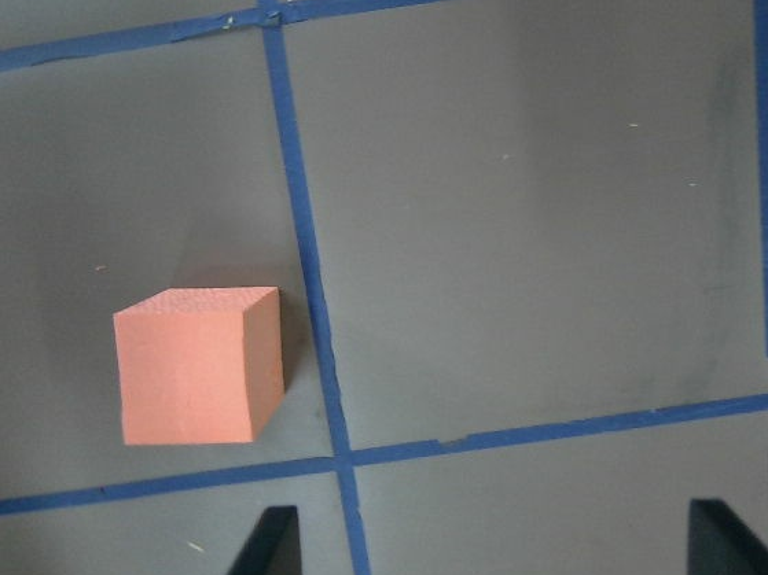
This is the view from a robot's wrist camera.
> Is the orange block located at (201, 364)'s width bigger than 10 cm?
no
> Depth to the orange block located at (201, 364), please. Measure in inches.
11.2 in, roughly.
